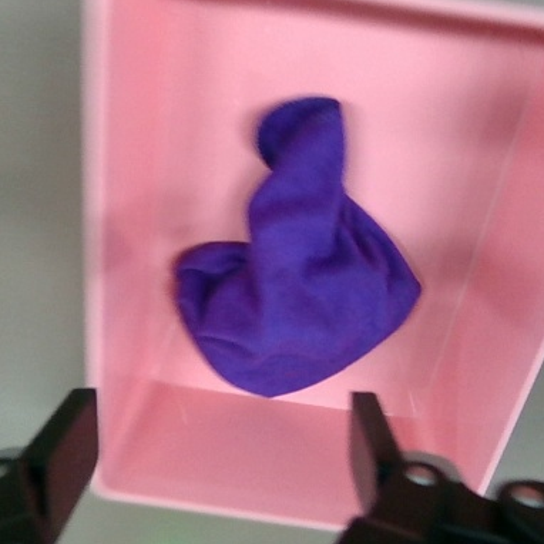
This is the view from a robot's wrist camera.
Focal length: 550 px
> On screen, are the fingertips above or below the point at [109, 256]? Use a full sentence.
The fingertips appear below the point at [109, 256] in the image.
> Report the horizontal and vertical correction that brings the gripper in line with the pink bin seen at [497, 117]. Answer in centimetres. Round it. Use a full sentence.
In the plane at right angles to the fingers, the tool must move to align with the pink bin seen at [497, 117] by 16 centimeters right and 10 centimeters up.
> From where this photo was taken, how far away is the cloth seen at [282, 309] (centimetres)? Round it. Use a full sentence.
The estimated depth of the cloth seen at [282, 309] from the camera is 36 centimeters.
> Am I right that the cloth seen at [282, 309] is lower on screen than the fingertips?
No.
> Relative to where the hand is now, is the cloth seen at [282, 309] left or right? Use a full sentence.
Relative to the gripper, the cloth seen at [282, 309] is on the right.
